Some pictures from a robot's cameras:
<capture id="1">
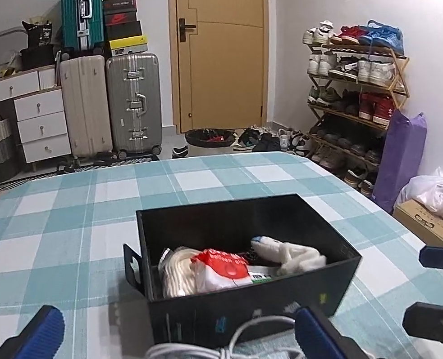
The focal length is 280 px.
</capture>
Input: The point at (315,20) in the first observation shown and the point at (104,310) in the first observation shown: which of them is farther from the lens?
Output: point at (315,20) in the first observation shown
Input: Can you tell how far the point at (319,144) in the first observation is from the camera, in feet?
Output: 6.4
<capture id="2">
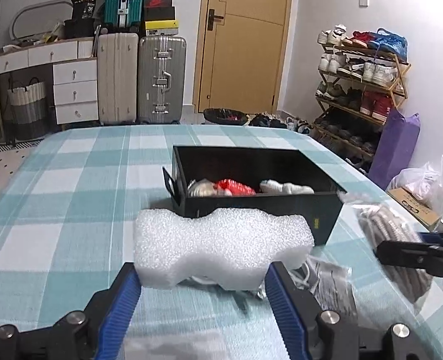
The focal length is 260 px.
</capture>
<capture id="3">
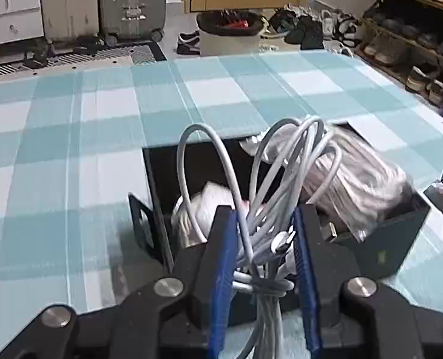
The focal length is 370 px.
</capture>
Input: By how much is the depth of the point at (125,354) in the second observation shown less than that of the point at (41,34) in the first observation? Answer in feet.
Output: 4.0
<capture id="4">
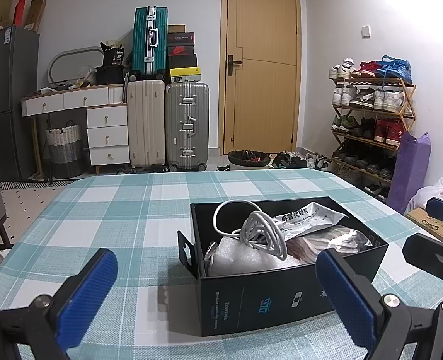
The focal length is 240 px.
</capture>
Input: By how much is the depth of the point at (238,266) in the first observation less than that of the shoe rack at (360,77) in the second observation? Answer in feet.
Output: 3.6
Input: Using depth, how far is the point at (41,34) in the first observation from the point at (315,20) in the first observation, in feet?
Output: 6.4
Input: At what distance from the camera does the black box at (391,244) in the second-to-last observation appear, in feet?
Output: 0.8
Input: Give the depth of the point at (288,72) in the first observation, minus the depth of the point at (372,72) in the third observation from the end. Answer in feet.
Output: 3.6
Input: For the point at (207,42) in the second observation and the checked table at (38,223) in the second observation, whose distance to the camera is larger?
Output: point at (207,42) in the second observation
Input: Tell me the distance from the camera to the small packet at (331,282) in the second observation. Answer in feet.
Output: 0.7
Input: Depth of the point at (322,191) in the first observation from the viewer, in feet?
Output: 1.6
